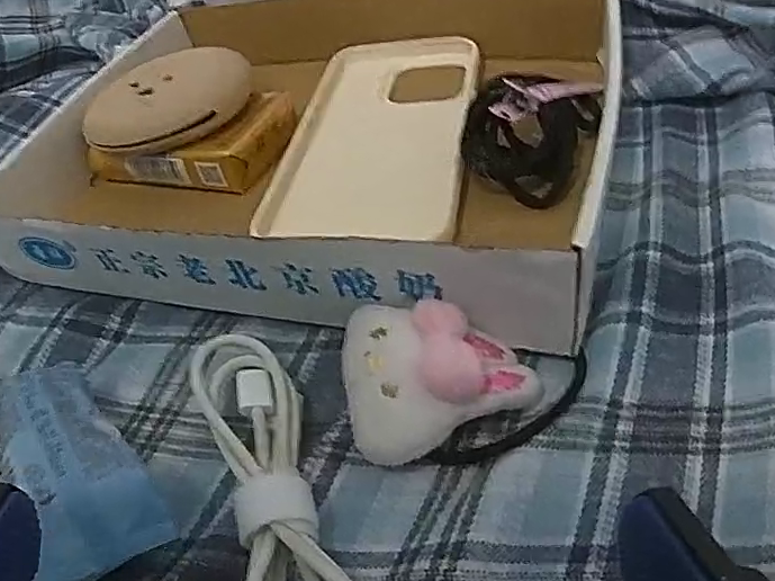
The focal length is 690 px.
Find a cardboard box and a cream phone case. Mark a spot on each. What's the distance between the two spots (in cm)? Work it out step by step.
Cardboard box: at (228, 160), depth ~ 27.3 cm
Cream phone case: at (372, 166), depth ~ 26.8 cm
Offset in the image plane ~ 5.7 cm
Depth offset = 27.3 - 26.8 = 0.5 cm
Distance = sqrt(offset in the image plane**2 + depth offset**2) = sqrt(5.7**2 + 0.5**2) = 5.7 cm
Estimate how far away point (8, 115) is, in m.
0.386
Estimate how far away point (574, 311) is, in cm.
17.0
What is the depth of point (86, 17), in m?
0.435
